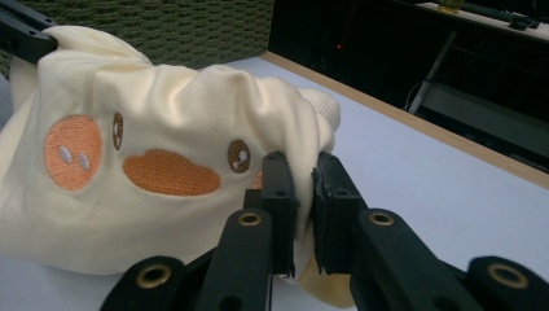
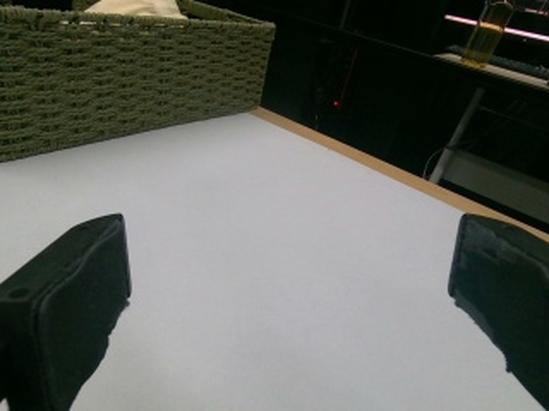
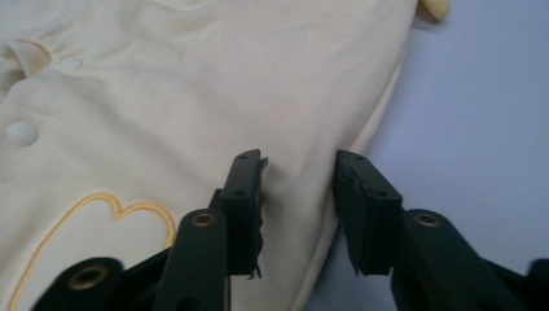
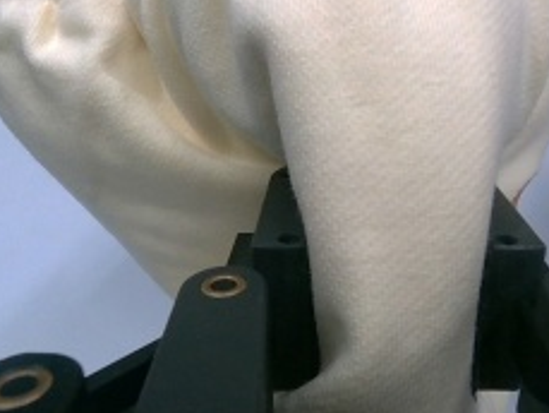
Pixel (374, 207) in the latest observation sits 7.7 cm from the camera.
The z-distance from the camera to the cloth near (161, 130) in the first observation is 10.1 cm.
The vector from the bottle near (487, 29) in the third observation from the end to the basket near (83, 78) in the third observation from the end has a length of 119.2 cm.
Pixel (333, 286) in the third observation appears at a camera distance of 8.6 cm.
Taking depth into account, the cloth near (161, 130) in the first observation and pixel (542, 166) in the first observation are 224.4 cm apart.
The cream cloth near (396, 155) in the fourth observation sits 7.6 cm from the camera.
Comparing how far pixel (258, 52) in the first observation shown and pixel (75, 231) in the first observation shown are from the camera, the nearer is pixel (75, 231) in the first observation shown.
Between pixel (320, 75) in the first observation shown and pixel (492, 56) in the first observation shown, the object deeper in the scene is pixel (492, 56) in the first observation shown.
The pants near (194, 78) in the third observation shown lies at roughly 14.2 cm from the camera.
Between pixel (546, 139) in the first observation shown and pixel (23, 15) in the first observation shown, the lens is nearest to pixel (23, 15) in the first observation shown.
